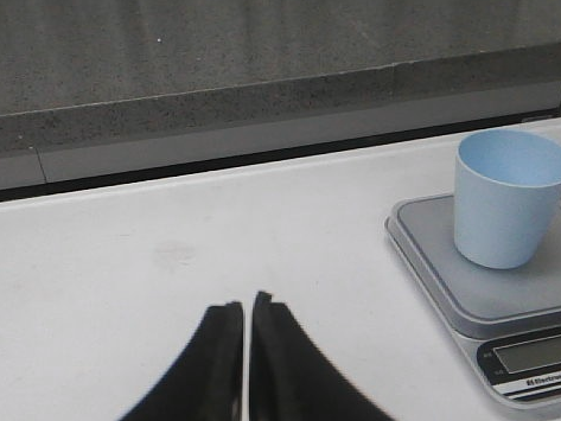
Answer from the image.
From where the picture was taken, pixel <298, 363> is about 3.5in away.
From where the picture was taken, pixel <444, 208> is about 19.7in away.
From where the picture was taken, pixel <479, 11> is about 28.7in away.
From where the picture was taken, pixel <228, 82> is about 22.8in away.
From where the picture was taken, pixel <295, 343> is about 3.8in away.
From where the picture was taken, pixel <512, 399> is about 14.7in away.
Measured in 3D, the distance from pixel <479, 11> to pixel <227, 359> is 28.9in.
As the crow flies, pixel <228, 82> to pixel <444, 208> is 9.5in.
